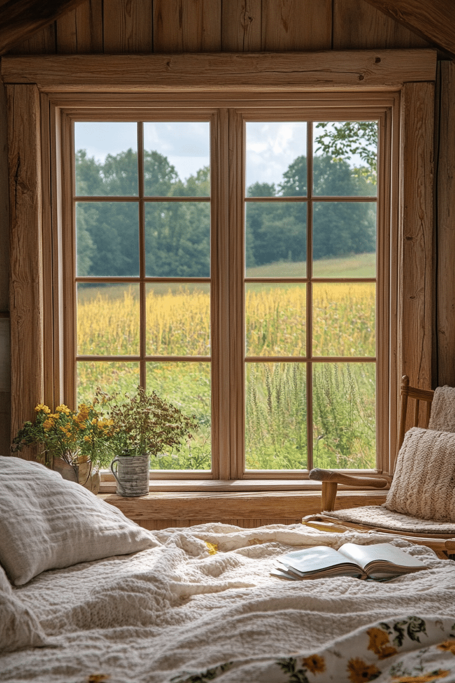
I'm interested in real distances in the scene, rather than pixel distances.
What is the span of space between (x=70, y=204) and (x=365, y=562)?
2.30 metres

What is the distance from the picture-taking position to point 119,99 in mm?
3119

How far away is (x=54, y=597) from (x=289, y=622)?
63 cm

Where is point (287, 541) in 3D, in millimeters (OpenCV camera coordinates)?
(207, 690, 2096)

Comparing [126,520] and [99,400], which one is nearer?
[126,520]

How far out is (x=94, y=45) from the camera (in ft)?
9.99

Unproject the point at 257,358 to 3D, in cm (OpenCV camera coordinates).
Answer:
(15, 9, 320)

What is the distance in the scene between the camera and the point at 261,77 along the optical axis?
3008 mm

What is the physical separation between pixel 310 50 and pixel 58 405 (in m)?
2.15

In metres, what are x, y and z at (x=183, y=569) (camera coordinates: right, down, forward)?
(-0.13, 0.68, 1.81)

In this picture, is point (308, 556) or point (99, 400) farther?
point (99, 400)

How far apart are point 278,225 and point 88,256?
3.32 ft

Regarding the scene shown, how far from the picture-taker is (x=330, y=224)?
10.6 feet

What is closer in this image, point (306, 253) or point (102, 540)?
point (102, 540)

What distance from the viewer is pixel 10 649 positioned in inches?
53.3

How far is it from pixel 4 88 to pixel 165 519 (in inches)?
88.8

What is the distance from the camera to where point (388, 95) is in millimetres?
3100

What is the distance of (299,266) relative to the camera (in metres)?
3.23

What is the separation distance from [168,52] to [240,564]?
2.42 m

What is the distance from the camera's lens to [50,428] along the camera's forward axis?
2862 mm

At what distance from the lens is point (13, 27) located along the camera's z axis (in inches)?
109
